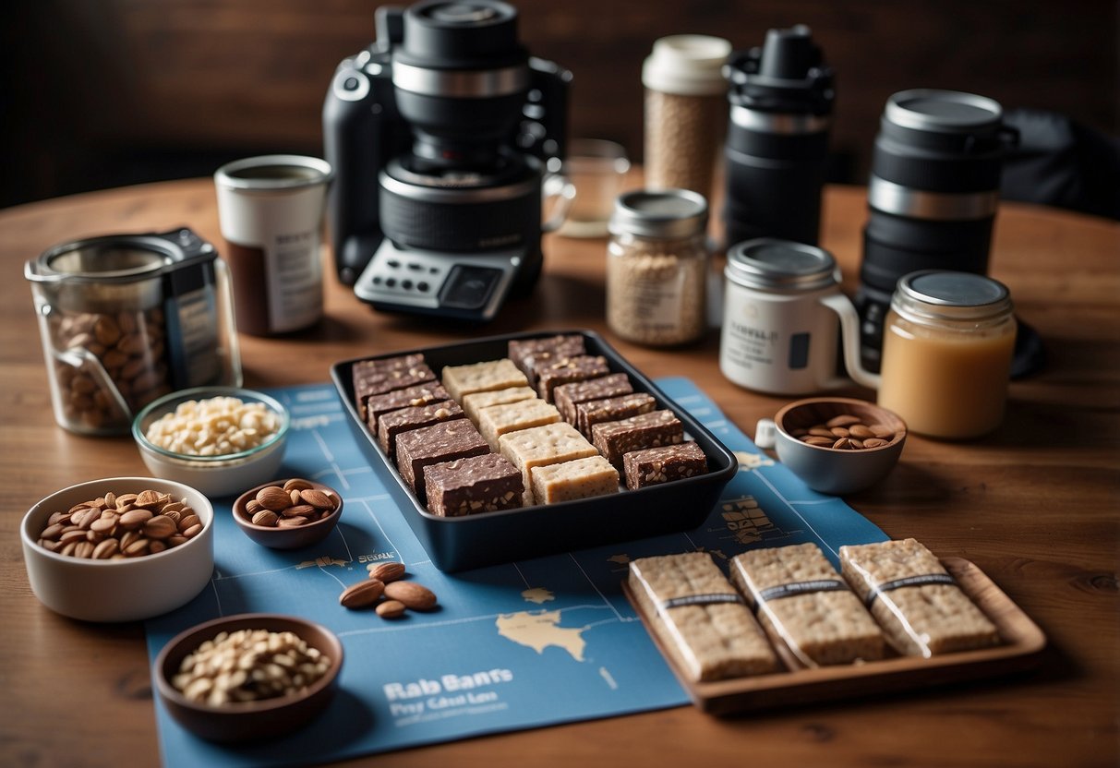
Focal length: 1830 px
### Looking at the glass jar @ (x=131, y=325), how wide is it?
0.13 m

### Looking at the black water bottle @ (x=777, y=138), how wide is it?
0.09 m

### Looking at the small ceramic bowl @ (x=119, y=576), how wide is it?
0.12 m

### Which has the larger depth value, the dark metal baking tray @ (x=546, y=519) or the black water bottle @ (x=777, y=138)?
The black water bottle

